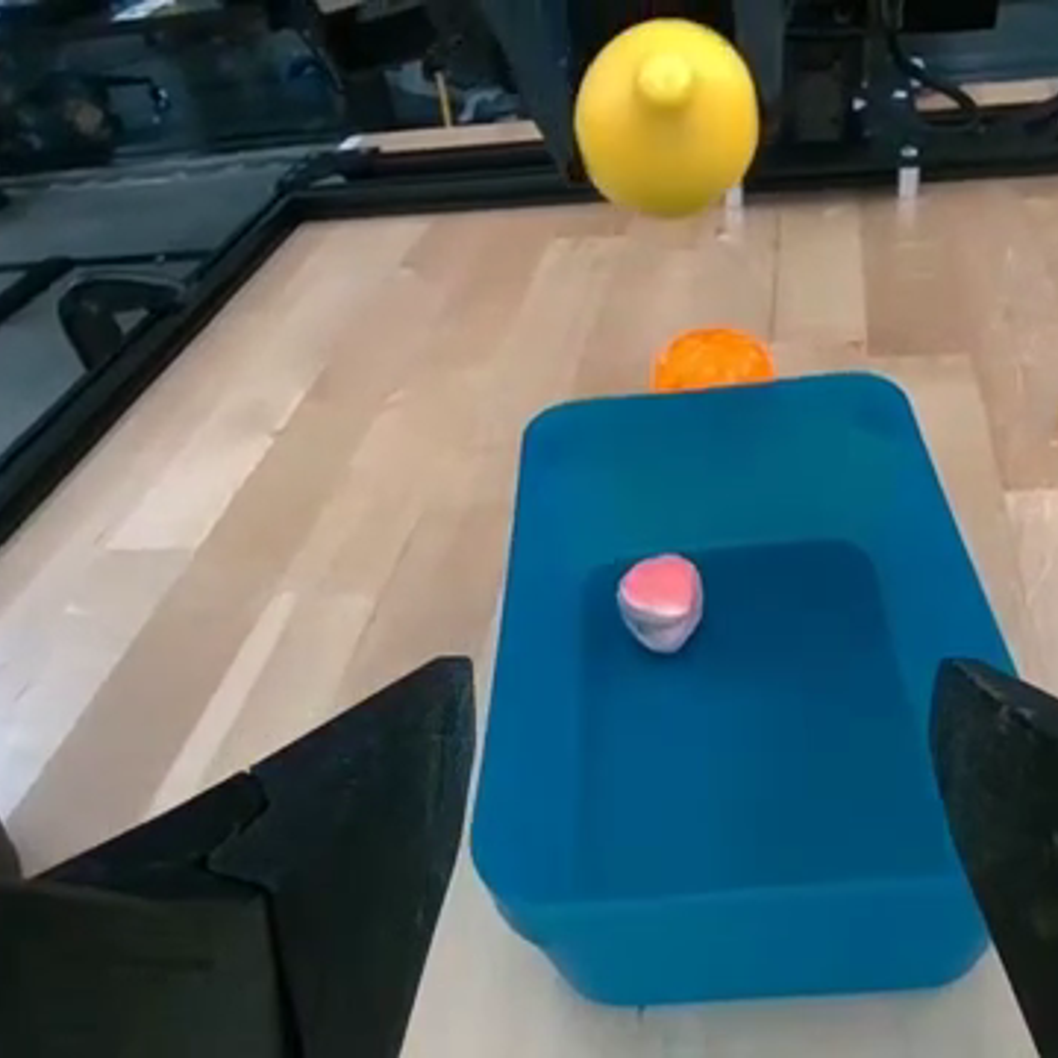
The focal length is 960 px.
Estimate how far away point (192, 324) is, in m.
0.560
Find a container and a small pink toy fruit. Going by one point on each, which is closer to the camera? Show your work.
Container: pixel (715, 847), depth ≈ 26.6 cm
Small pink toy fruit: pixel (662, 601), depth ≈ 30.9 cm
Compare the depths: 26.6 < 30.9
Closer to the camera: container
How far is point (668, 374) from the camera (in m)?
0.404
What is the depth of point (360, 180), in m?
0.681
